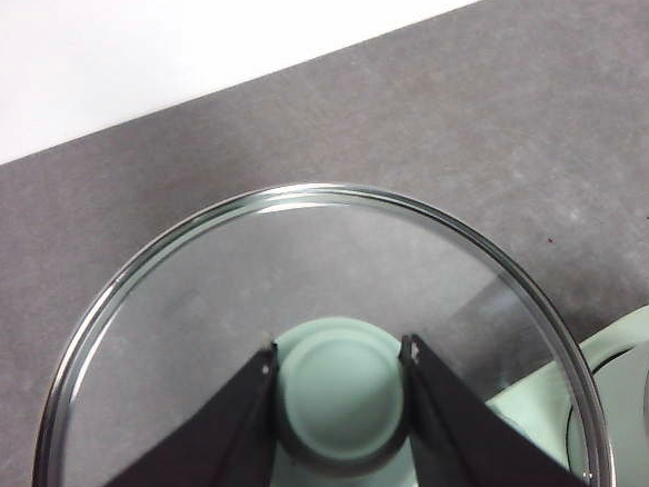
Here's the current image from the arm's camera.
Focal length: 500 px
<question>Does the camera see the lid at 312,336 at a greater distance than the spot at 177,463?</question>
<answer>yep</answer>
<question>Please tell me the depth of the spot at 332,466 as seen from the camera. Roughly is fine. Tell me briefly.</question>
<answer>The spot at 332,466 lies at roughly 97 mm from the camera.</answer>
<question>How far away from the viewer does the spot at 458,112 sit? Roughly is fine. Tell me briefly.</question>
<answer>The camera is separated from the spot at 458,112 by 512 mm.</answer>
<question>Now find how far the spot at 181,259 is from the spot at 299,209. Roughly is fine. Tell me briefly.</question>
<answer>Going straight from the spot at 299,209 to the spot at 181,259 covers 42 mm.</answer>
